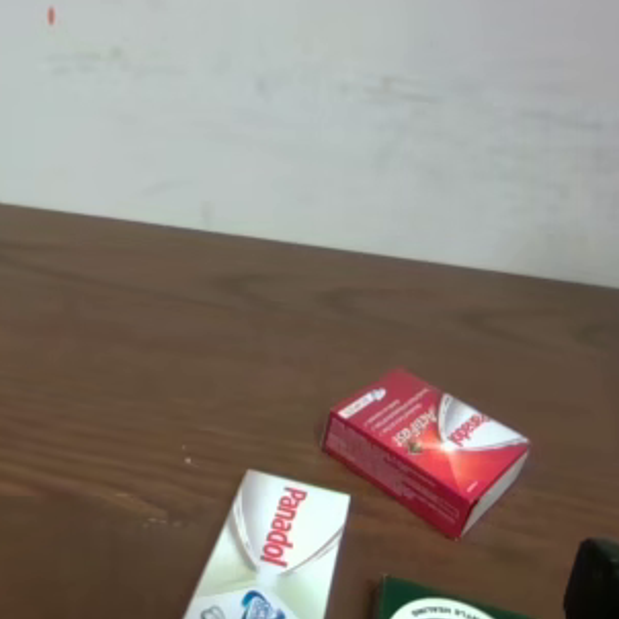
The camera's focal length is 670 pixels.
will need to grip the red Panadol box at x=406, y=433, how wide is it
(Unit: centimeters) Round it. -> 9
If I'm looking through this camera, how far away is the red Panadol box at x=406, y=433 in centimeters? Round it. -> 35
